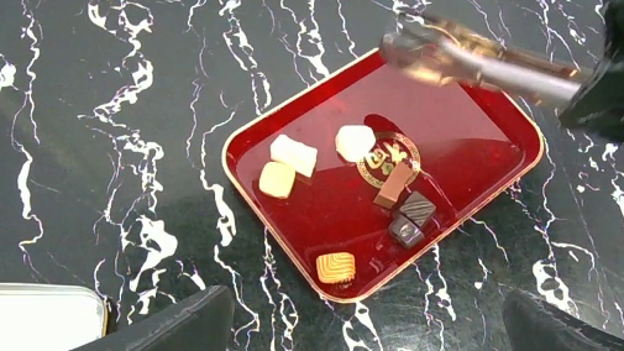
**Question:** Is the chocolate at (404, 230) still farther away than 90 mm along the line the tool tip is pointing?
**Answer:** yes

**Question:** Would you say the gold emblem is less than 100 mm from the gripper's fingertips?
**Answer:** no

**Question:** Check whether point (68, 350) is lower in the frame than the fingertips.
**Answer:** yes

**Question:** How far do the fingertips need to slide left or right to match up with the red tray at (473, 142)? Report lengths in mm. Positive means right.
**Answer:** +88

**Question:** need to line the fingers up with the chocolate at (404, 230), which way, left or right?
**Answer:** right

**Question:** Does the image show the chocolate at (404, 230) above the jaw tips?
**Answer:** yes

